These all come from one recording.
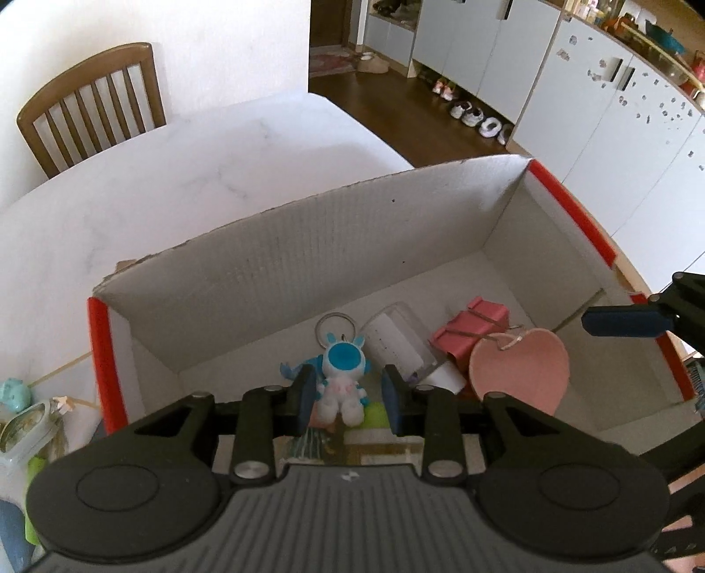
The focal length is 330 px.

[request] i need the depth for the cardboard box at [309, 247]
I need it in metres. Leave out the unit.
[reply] 0.179
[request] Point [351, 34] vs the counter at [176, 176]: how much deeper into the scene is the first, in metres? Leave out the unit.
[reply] 1.923
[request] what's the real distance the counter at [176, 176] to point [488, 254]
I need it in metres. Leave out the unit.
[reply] 0.334
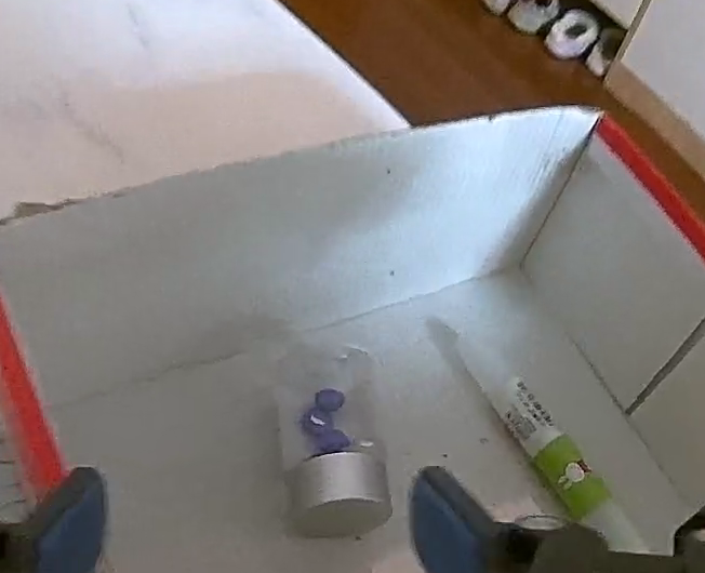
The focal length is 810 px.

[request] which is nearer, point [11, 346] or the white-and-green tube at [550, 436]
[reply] point [11, 346]
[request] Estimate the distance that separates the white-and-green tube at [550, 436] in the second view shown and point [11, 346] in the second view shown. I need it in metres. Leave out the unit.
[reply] 0.238
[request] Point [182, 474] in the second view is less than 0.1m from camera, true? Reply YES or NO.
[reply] NO.
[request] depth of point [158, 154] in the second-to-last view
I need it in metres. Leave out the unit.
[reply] 0.331
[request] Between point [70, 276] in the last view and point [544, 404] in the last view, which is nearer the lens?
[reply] point [70, 276] in the last view
